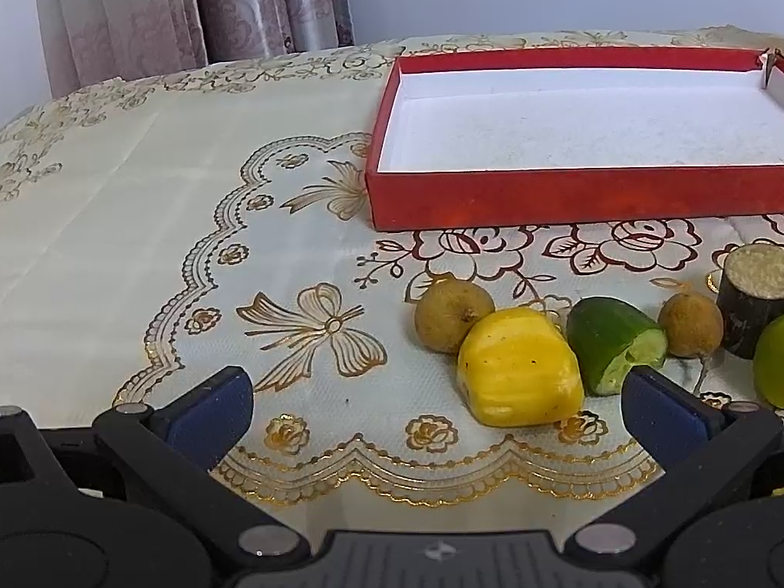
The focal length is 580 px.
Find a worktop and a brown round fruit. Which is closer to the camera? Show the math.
Worktop: pixel (60, 200), depth ~ 36.2 cm
Brown round fruit: pixel (452, 316), depth ~ 21.2 cm
Depths: 21.2 < 36.2
Answer: brown round fruit
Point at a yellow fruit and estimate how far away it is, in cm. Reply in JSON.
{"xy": [517, 366], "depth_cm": 19.0}
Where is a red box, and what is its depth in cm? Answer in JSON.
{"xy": [628, 188], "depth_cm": 27.2}
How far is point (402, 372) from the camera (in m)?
0.216
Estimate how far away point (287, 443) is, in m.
0.190
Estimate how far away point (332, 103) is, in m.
0.451
